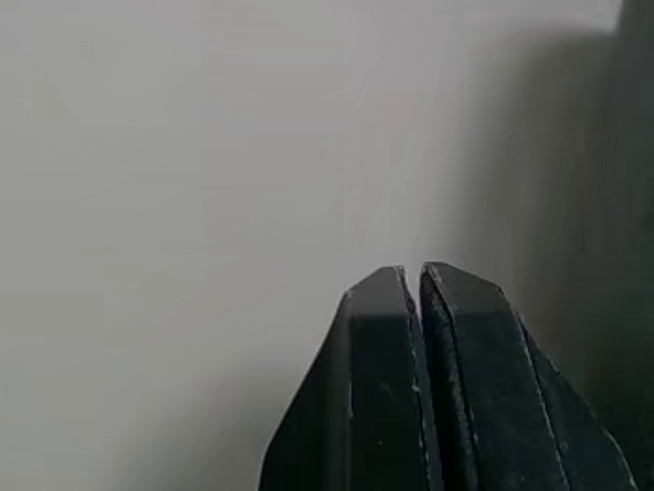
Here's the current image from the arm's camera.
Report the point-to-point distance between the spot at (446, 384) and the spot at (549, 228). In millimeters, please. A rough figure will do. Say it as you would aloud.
Seventy-three millimetres

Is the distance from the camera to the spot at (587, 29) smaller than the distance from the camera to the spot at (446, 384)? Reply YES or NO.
NO

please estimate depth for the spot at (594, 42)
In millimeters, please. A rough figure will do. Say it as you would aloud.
One hundred fifty-one millimetres

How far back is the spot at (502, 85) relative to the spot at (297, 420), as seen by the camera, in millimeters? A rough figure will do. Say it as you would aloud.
Seventy-nine millimetres

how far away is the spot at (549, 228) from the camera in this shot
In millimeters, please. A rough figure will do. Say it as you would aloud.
One hundred thirty-five millimetres

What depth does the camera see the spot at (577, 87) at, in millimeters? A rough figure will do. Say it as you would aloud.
One hundred forty-seven millimetres

